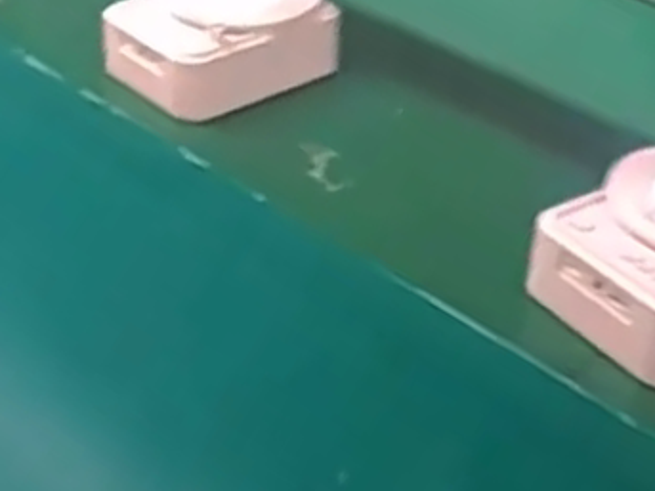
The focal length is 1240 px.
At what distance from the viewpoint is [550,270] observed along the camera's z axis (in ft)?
1.943

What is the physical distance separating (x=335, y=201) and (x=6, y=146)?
182 millimetres

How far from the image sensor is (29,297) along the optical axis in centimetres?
58.2

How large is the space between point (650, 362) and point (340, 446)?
0.494 feet

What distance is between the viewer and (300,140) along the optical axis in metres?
0.726

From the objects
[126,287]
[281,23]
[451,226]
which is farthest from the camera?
[281,23]

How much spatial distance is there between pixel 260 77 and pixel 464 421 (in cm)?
30.4

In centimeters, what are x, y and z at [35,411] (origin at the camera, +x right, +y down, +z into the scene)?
(-12.3, 7.0, 52.5)

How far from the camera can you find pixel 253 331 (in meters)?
0.571

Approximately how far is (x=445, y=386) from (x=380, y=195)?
0.166m

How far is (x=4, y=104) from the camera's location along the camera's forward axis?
27.94 inches

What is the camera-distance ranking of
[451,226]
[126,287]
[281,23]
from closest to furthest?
1. [126,287]
2. [451,226]
3. [281,23]

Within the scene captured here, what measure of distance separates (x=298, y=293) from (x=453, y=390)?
3.63 inches

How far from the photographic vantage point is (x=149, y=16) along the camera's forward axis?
752 mm

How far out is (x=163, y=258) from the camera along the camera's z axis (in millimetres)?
603

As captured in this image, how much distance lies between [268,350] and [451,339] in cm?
8.6

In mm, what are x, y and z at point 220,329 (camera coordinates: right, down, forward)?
(-49, 38, 569)

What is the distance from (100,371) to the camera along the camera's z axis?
0.542m

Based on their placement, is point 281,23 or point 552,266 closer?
point 552,266

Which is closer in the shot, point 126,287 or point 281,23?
point 126,287

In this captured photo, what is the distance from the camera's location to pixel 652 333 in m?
0.557

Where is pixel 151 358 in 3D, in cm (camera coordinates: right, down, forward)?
(-7.8, 4.9, 54.9)

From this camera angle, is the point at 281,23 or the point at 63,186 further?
the point at 281,23
